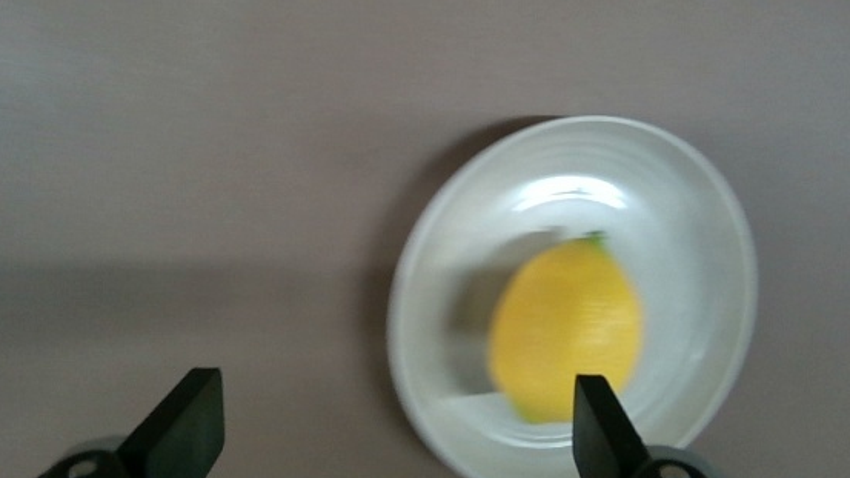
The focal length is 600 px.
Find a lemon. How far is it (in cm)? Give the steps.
Position in the image: (566, 315)
Edge pixels: (490, 372), (634, 292)
Size in pixels = √((634 - 490)² + (372 - 292)²) = 165 px
Real size ≈ 7.5 cm
Distance = focal length · real size / size in pixels = 600 · 7.5 / 165 = 27.3 cm
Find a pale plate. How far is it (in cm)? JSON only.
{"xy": [563, 179], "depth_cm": 29.5}
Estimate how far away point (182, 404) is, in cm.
12.8
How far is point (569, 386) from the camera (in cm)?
25.6
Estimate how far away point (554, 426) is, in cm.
30.9
